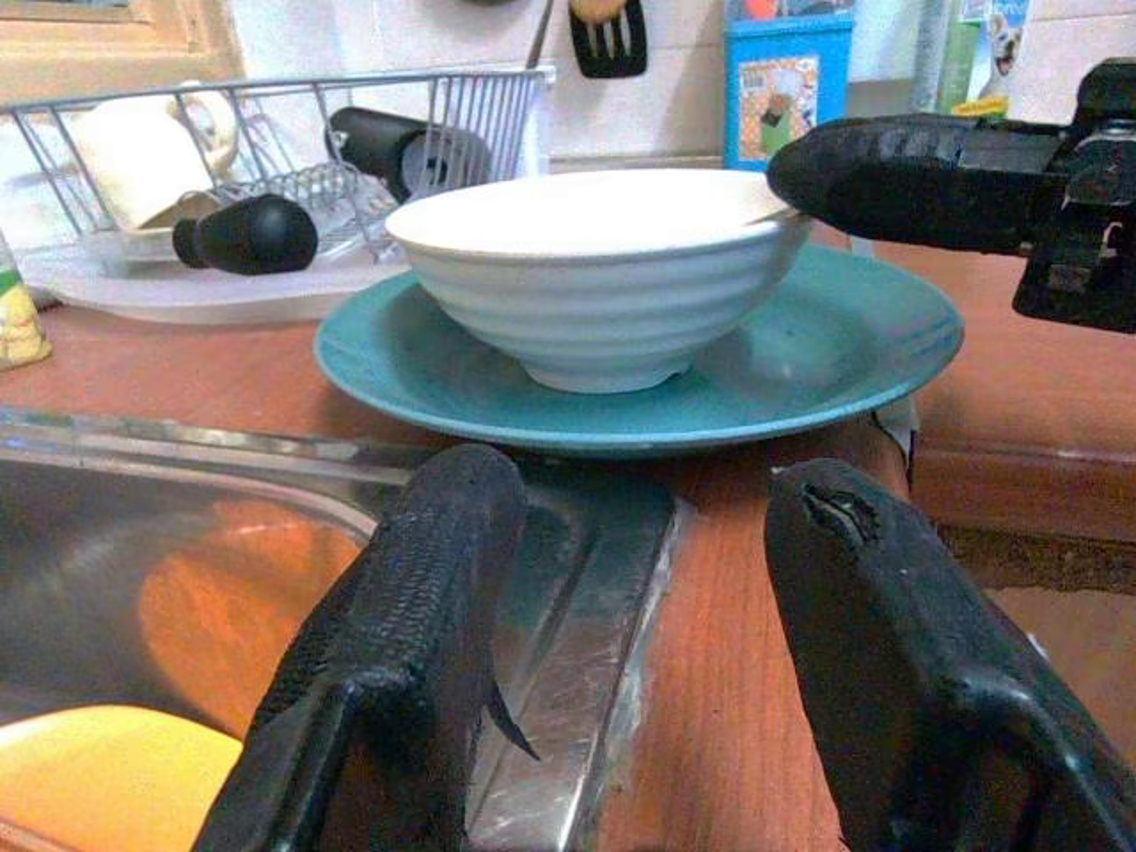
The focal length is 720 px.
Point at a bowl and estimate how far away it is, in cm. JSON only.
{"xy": [597, 276], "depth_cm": 19.9}
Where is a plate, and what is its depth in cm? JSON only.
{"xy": [854, 332], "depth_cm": 27.8}
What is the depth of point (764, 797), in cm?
13.3
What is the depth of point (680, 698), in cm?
15.4
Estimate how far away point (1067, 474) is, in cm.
23.7
